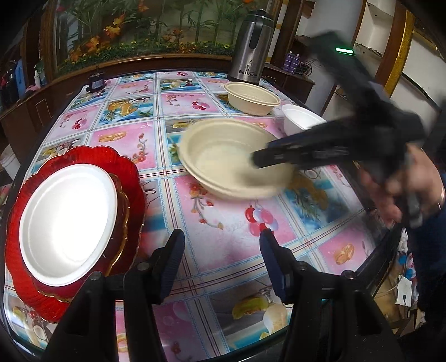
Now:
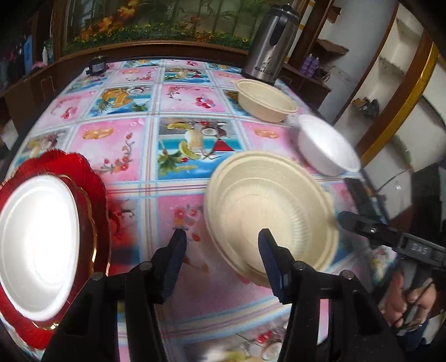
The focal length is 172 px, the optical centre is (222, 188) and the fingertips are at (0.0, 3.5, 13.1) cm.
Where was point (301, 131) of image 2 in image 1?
[285, 118]
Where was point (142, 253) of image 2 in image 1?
[166, 219]
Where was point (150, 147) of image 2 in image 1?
[161, 142]
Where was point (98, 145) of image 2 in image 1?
[115, 145]
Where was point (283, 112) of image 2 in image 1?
[267, 104]
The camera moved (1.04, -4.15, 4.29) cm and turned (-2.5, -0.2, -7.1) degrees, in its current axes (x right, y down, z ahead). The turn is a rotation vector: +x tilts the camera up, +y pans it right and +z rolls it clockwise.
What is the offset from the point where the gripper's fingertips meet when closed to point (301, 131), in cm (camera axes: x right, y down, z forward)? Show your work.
Match in image 1: (285, 118)
Lens distortion: too large to triangulate
Estimated depth ~ 25.9 cm
Right of the camera ~ 13.5 cm
Down from the camera ~ -9.7 cm
Offset = (right, down, depth) - fingertips = (13.5, -9.7, 25.9) - (0.0, 3.5, 13.1) = (13.5, -13.2, 12.8) cm
Would the fingertips close on that exact spot? no
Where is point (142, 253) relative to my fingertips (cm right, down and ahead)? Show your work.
Match in image 1: (166, 219)
Lens distortion: too large to triangulate
Estimated depth ~ 13.9 cm
Right of the camera ~ -7.5 cm
Down from the camera ~ 6.1 cm
Offset = (right, down, depth) - fingertips = (-7.5, 6.1, 13.9) - (0.0, 3.5, 13.1) = (-7.5, 2.6, 0.8) cm
Would the fingertips close on that exact spot? no
